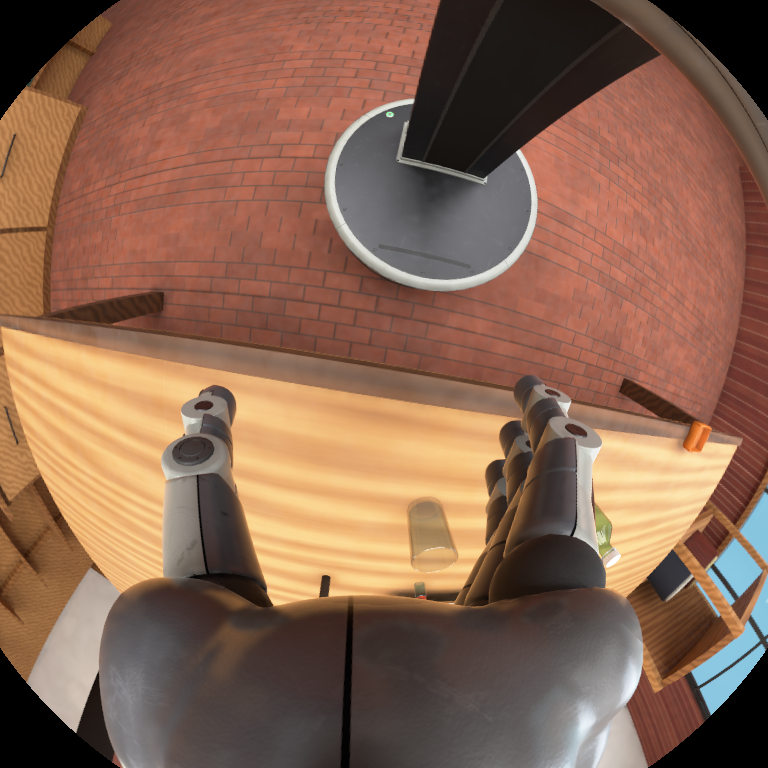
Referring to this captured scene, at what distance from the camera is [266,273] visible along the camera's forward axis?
892mm

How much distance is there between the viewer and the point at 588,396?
3.634 feet

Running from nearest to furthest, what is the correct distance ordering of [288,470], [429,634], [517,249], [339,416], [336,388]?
[429,634], [336,388], [339,416], [288,470], [517,249]

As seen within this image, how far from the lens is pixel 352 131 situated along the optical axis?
524 millimetres

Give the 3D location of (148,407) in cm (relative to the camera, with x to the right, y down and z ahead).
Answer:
(-32.0, 3.2, 28.7)

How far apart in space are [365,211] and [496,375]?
77.4 centimetres

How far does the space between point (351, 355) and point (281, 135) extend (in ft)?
2.98

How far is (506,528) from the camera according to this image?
0.276ft

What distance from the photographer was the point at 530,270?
90.9cm

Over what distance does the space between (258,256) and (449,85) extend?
2.737ft

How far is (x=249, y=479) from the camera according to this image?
326 mm

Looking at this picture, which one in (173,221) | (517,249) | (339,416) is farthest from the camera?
(173,221)

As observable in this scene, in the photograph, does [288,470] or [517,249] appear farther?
[517,249]

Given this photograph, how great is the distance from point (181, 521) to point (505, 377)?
44.97 inches

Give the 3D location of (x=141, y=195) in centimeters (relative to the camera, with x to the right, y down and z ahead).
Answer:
(-107.7, -83.7, 70.6)

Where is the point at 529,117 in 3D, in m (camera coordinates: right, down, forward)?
(0.233, -0.426, 0.259)

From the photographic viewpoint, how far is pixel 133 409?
0.942ft

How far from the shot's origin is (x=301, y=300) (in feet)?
3.06

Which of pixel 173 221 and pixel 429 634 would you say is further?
pixel 173 221

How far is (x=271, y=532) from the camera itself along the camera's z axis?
0.36m

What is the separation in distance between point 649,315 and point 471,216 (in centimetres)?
120.5

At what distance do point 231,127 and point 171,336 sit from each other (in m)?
1.10
